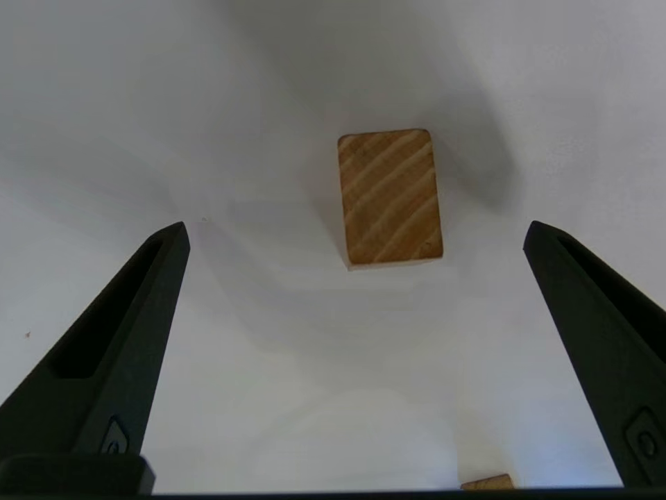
Question: Let me know the depth of the surface at (x=629, y=401).
Answer: 3.2 in

Question: Estimate depth: the surface at (x=475, y=299).
Answer: 6.5 in

Question: Which sits further from the lens, the surface at (x=549, y=283) or the surface at (x=619, y=212)?
Answer: the surface at (x=619, y=212)

Question: what depth is the surface at (x=183, y=67) at
Answer: 4.3 in

